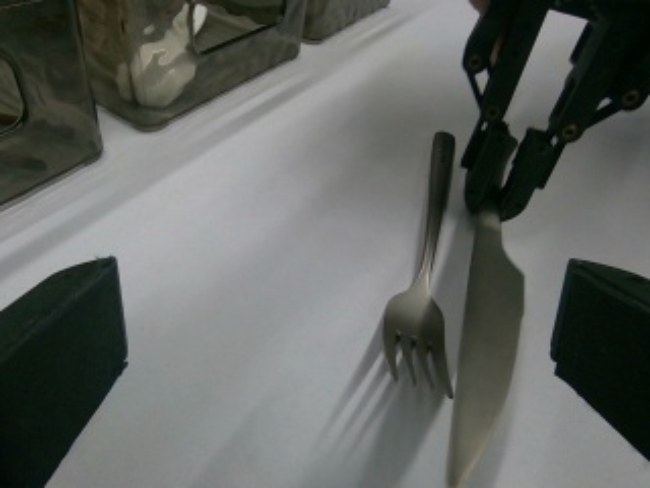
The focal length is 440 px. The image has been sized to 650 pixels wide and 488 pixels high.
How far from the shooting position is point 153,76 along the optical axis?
8.27 inches

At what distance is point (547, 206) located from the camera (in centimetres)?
24.2

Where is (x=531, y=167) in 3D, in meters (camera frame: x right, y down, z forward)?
(0.089, -0.033, 0.197)

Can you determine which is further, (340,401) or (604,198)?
(604,198)

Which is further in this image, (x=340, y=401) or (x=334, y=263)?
(x=334, y=263)

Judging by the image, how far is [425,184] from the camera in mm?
237

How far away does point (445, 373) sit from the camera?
158mm

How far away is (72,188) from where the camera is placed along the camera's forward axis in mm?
188

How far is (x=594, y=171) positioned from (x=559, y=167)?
23 millimetres

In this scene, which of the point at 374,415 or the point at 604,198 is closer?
the point at 374,415

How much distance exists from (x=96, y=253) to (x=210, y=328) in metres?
0.057

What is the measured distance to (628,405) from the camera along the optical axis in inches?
2.86

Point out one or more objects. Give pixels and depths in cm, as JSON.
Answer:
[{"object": "knife", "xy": [486, 336], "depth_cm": 17.1}, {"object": "fork", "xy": [421, 295], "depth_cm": 18.0}]

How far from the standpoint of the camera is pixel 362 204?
0.707 feet

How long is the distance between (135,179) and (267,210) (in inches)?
2.51

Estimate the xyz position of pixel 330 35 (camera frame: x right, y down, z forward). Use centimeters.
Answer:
(0.4, -16.6, 35.0)

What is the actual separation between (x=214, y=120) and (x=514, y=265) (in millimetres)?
172

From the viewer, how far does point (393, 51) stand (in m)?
0.354
